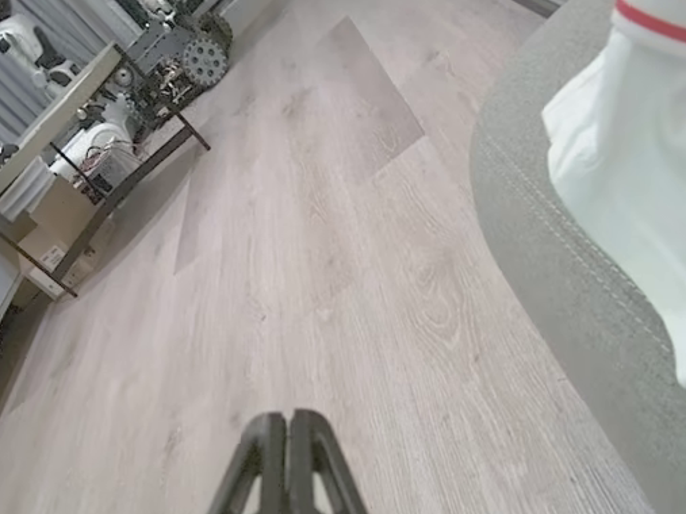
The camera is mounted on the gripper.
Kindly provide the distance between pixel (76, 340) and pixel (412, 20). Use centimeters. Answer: 133.4 centimeters.
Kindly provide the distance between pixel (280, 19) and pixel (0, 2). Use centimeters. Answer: 136.4 centimeters.
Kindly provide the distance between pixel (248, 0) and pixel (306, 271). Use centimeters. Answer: 283.9 centimeters.
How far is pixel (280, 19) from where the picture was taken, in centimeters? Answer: 316.7 centimeters.
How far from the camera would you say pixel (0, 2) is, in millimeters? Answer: 3243 millimeters.
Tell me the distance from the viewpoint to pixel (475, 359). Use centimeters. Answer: 83.9 centimeters.
